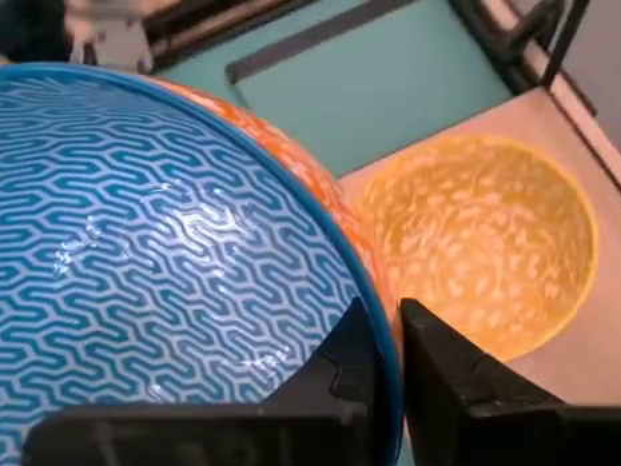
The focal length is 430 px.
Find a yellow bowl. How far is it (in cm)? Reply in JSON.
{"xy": [473, 207], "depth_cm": 25.8}
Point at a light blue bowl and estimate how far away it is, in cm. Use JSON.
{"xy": [142, 274], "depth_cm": 13.6}
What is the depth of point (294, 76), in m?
0.404
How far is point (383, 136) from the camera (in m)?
0.374
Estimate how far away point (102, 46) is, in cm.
42.4
